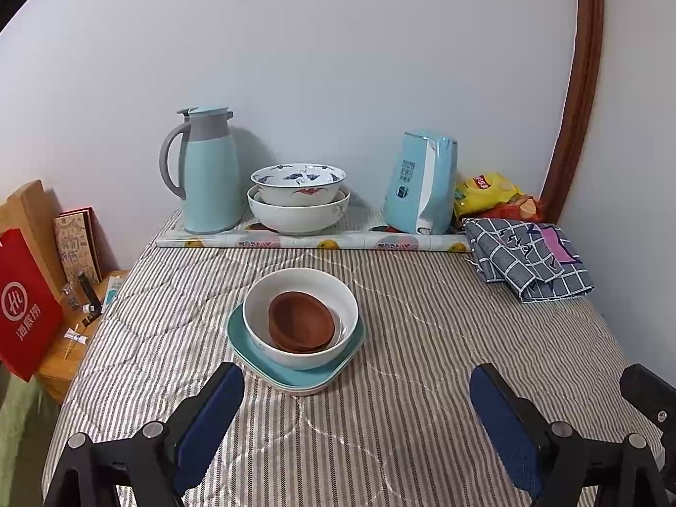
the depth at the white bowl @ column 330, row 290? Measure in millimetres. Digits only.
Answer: 350
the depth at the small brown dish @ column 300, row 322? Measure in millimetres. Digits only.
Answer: 322
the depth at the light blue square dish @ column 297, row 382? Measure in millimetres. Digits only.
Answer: 297
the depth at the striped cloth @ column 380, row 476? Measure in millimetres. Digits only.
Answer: 249
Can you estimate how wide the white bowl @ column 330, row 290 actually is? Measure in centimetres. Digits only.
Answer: 12.1
